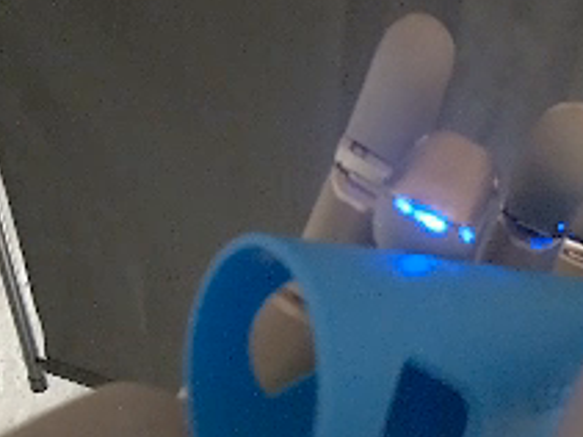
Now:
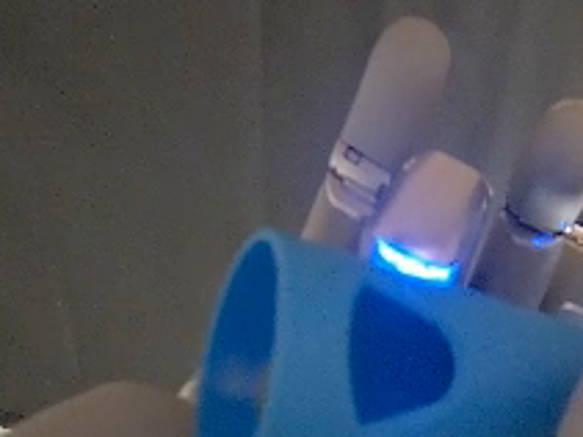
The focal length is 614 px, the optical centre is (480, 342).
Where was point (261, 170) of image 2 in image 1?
[332, 149]
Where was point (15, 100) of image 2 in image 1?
[112, 73]
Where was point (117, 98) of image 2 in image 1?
[205, 74]
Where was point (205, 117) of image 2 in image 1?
[285, 96]
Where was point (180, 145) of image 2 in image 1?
[260, 121]
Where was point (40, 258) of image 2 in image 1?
[120, 222]
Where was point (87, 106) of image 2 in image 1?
[177, 81]
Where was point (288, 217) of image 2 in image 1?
hidden
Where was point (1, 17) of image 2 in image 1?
out of view
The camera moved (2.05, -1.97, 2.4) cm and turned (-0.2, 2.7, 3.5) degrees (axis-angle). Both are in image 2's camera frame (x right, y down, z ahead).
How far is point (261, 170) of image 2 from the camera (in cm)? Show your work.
Match in image 1: (332, 149)
Lens distortion: small, but non-square pixels can throw off triangulation
Depth by eye ≈ 57.9 cm
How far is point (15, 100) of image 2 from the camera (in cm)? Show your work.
Match in image 1: (112, 73)
Lens distortion: small, but non-square pixels can throw off triangulation
Depth by eye ≈ 56.0 cm
